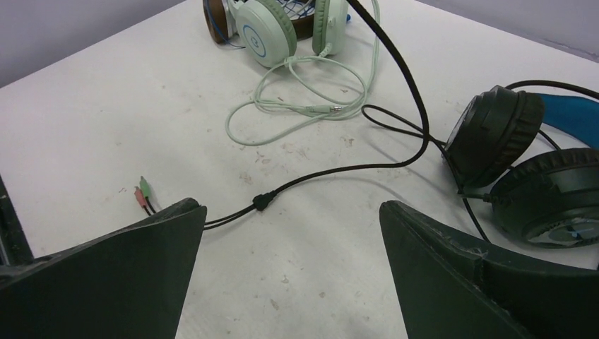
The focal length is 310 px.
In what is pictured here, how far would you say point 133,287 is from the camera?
8.8 cm

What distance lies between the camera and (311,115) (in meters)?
0.417

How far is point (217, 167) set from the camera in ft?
1.251

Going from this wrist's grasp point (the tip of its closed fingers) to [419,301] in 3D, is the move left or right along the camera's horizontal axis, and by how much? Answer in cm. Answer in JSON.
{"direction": "right", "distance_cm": 4.6}

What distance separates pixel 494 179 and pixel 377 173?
11.6 centimetres

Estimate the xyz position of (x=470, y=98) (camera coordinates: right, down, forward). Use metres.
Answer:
(0.236, -0.096, 0.413)

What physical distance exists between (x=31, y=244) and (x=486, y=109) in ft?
1.616

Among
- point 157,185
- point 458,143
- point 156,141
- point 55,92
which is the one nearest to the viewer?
point 458,143

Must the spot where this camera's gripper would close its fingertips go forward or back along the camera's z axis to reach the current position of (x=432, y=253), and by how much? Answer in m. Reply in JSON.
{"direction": "back", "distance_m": 0.053}

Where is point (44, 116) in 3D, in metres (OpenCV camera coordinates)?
(-0.393, -0.082, 0.470)

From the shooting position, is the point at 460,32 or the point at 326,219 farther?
the point at 460,32

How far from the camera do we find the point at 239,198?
352 millimetres

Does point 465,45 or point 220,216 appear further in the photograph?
point 465,45

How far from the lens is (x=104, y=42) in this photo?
584 mm

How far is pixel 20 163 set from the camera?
41.5 cm

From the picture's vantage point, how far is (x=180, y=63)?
520 millimetres

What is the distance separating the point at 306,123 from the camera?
1.350ft

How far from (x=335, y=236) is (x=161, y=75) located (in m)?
0.393

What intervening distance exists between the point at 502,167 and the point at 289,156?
222mm

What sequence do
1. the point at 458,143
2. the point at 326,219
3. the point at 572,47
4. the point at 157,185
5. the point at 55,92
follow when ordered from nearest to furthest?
the point at 458,143
the point at 326,219
the point at 157,185
the point at 572,47
the point at 55,92

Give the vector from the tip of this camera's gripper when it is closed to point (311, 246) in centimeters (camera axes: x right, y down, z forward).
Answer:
(1.8, 6.0, 16.2)

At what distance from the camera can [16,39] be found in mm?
529

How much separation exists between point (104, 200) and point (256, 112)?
0.724 feet

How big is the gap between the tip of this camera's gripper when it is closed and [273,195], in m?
0.198

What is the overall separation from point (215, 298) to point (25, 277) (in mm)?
259

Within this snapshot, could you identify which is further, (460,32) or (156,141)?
(460,32)

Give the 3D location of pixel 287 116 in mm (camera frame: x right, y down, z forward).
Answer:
(-14, -73, 424)
